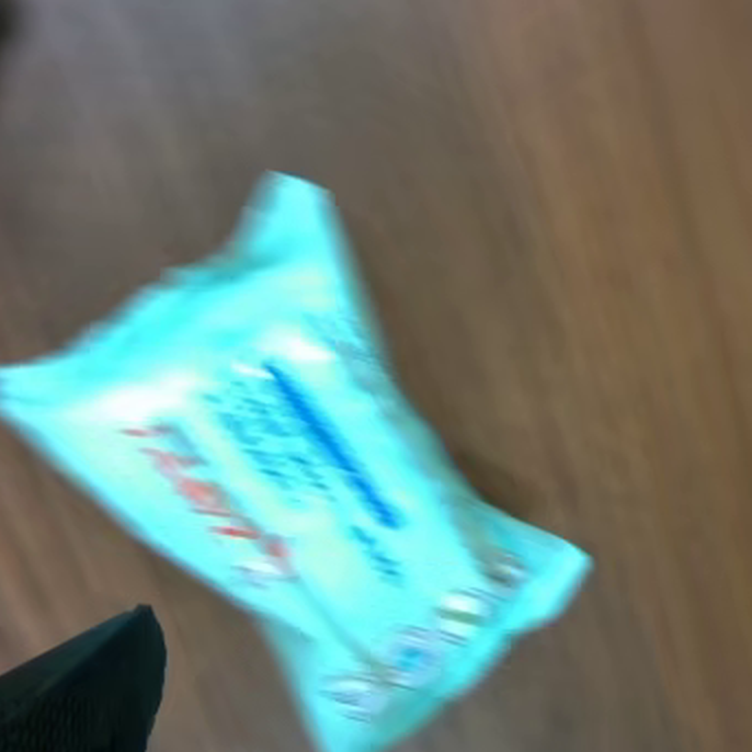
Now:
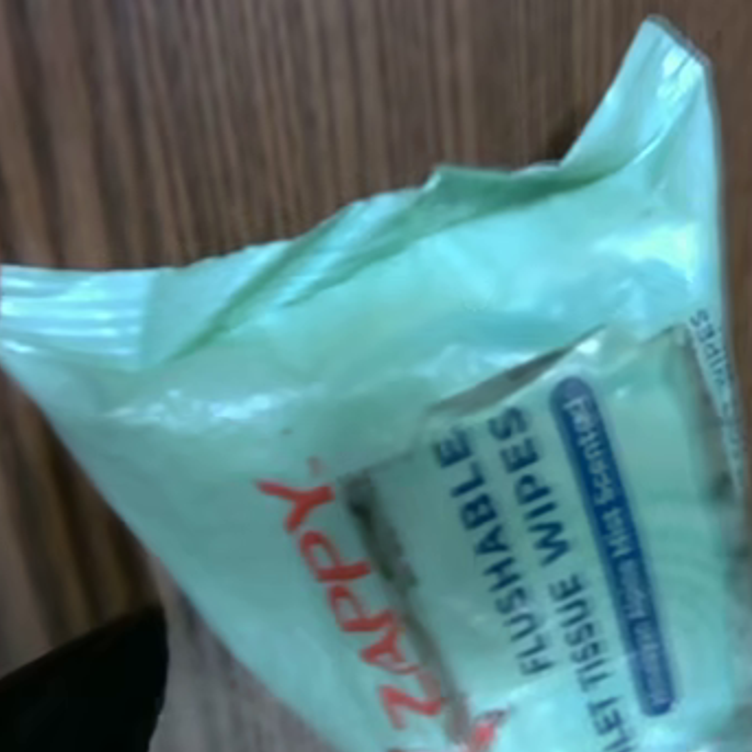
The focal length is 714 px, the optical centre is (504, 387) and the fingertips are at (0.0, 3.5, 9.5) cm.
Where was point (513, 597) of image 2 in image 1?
[268, 466]
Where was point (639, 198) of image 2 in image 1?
[290, 261]
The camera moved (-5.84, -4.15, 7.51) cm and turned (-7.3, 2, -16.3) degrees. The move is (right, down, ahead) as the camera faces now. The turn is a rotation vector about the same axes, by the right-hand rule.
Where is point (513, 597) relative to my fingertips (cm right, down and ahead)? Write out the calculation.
Match in image 1: (268, 466)
Lens distortion: small
Without the rotation = (268, 466) rotated by (7.3, -2, 16.3) degrees = (240, 303)
Parallax in y = 303 − 597 = -294 px
Pixels from centre = 303 − 387 = -84 px
Depth = (focal length × move down − pixels from centre × move ahead) / parallax = (714 × (-4.15) − (-84) × 7.51) / (-294) = (-2963.1 − (-630.84)) / (-294) = -2332.26 / (-294) = 7.9 cm
Right of the camera = (x − centre x) × depth / focal length = (513 − 504) × 7.9 / 714 = 0.1 cm
Down from the camera = (y − centre y) × depth / focal length = (597 − 387) × 7.9 / 714 = 2.3 cm
From the fingertips = (right, down, depth) − fingertips = (0.1, 2.3, 7.9) − (0.0, 3.5, 9.5) = (0.1, -1.2, -1.6) cm
Would closing now pinch that exact spot? maybe
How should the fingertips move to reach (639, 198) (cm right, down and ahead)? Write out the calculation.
Match in image 1: (290, 261)
Lens distortion: small
Without the rotation = (290, 261) rotated by (7.3, -2, 16.3) degrees = (314, 102)
Parallax in x = 314 − 639 = -325 px
Pixels from centre = 314 − 504 = -190 px
Depth = (focal length × move right − pixels from centre × move ahead) / parallax = (714 × (-5.84) − (-190) × 7.51) / (-325) = (-4169.76 − (-1426.9)) / (-325) = -2742.86 / (-325) = 8.4 cm
Right of the camera = (x − centre x) × depth / focal length = (639 − 504) × 8.4 / 714 = 1.6 cm
Down from the camera = (y − centre y) × depth / focal length = (198 − 387) × 8.4 / 714 = -2.2 cm
From the fingertips = (right, down, depth) − fingertips = (1.6, -2.2, 8.4) − (0.0, 3.5, 9.5) = (1.6, -5.7, -1.1) cm
Would closing now pinch that exact spot? no
